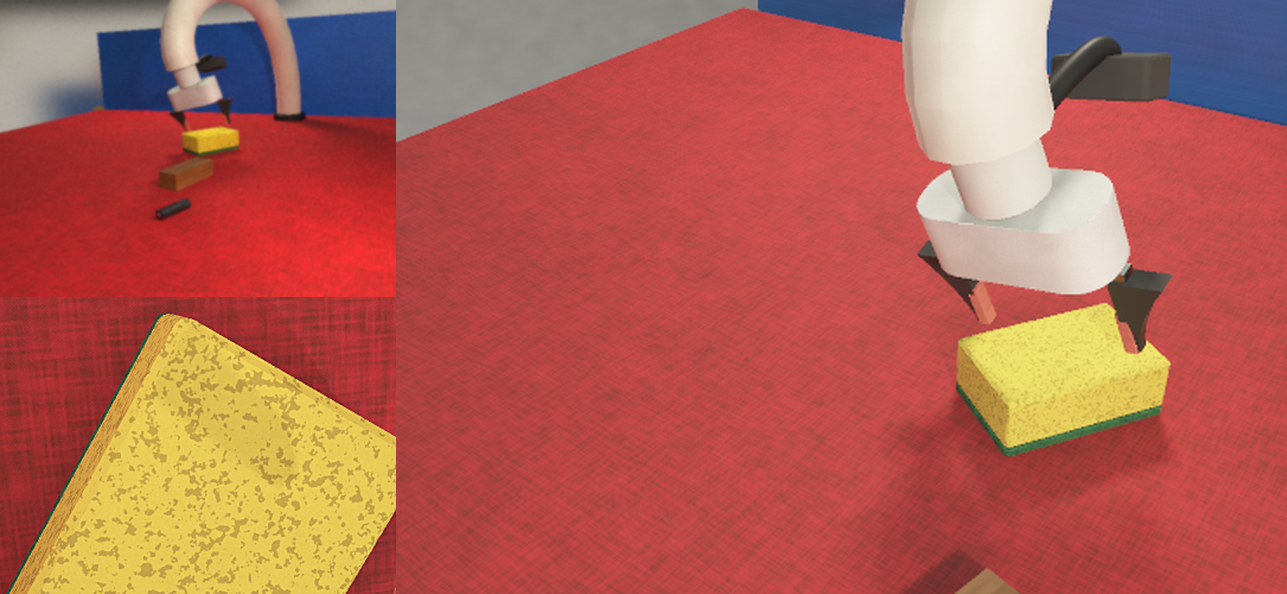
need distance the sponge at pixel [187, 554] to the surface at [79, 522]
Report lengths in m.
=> 0.024
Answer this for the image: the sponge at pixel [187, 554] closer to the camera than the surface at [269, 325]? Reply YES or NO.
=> YES
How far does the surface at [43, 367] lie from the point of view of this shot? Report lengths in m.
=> 0.154
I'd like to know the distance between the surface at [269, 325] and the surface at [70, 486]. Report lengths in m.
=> 0.066
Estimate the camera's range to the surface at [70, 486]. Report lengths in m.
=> 0.149
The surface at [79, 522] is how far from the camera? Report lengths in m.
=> 0.126
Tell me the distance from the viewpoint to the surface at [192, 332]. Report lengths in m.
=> 0.120
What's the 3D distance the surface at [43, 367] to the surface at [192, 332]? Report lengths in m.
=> 0.051
